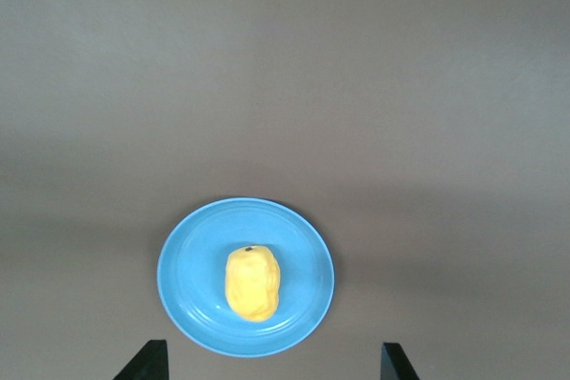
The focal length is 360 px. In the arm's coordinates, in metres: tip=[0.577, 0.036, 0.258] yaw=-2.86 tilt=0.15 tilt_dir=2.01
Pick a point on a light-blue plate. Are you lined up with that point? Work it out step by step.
Light-blue plate: pixel (227, 225)
Going straight down, the gripper lands at: (284, 214)
Error right in the picture ≈ -0.064 m
Error up in the picture ≈ -0.012 m
Picture right, in the arm's axes = (cos(yaw), sin(yaw)) = (cos(-2.86), sin(-2.86)) = (-0.961, -0.278)
Picture up, in the arm's axes = (-sin(yaw), cos(yaw)) = (0.278, -0.961)
Move = error right × picture right + error up × picture up = -0.064 × (-0.961, -0.278) + (-0.012) × (0.278, -0.961) = (0.058, 0.029) m
Target = tip + move = (0.577, 0.036) + (0.058, 0.029) = (0.635, 0.065) m
Distance to move = √(0.058² + 0.029²) = 0.065 m
Lined up (within 0.02 m)? 0.065 ≥ 0.02, so no
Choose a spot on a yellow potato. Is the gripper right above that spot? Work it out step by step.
Yellow potato: pixel (253, 279)
Going straight down, the gripper lands at: (284, 214)
Error right in the picture ≈ -0.034 m
Error up in the picture ≈ -0.059 m
Picture right, in the arm's axes = (cos(yaw), sin(yaw)) = (cos(-2.86), sin(-2.86)) = (-0.961, -0.278)
Picture up, in the arm's axes = (-sin(yaw), cos(yaw)) = (0.278, -0.961)
Move = error right × picture right + error up × picture up = -0.034 × (-0.961, -0.278) + (-0.059) × (0.278, -0.961) = (0.016, 0.066) m
Target = tip + move = (0.577, 0.036) + (0.016, 0.066) = (0.593, 0.102) m
Distance to move = √(0.016² + 0.066²) = 0.068 m
Lined up (within 0.02 m)? 0.068 ≥ 0.02, so no
